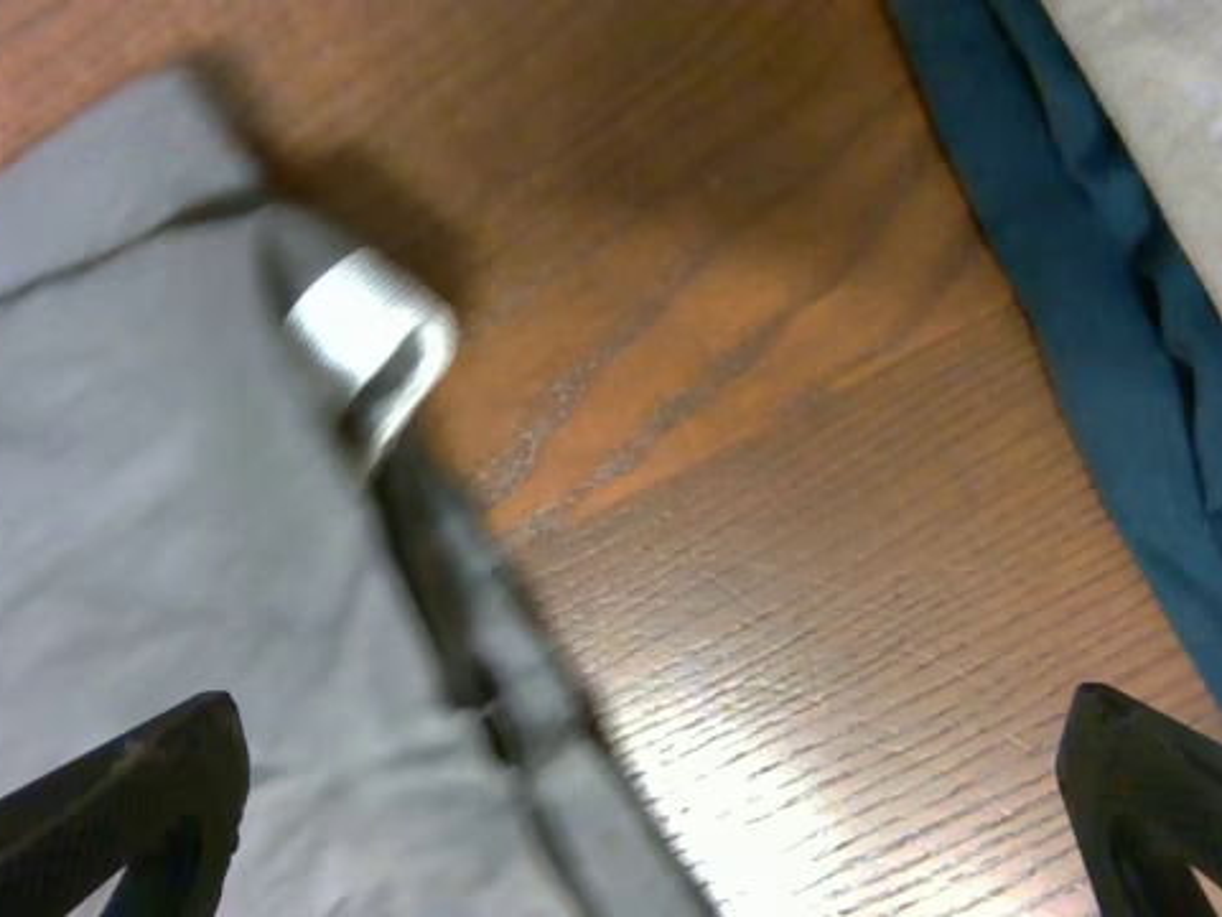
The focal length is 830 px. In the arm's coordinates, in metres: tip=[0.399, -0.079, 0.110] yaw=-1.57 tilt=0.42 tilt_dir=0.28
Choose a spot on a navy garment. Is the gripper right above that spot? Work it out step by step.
Navy garment: pixel (1205, 495)
Spot straight below the gripper: (707, 578)
Error right in the image ≈ 0.117 m
Error up in the image ≈ 0.023 m
Image right, in the arm's axes = (cos(yaw), sin(yaw)) = (cos(-1.57), sin(-1.57)) = (0.001, -1.000)
Image up, in the arm's axes = (-sin(yaw), cos(yaw)) = (1.000, 0.001)
Move = error right * image right + error up * image up = 0.117 * (0.001, -1.000) + 0.023 * (1.000, 0.001) = (0.023, -0.117) m
Goal = tip + move = (0.399, -0.079) + (0.023, -0.117) = (0.422, -0.196) m
Distance to move = sqrt(0.023^2 + (-0.117)^2) = 0.119 m
Lined up (within 0.02 m)? 0.119 >= 0.02, so no
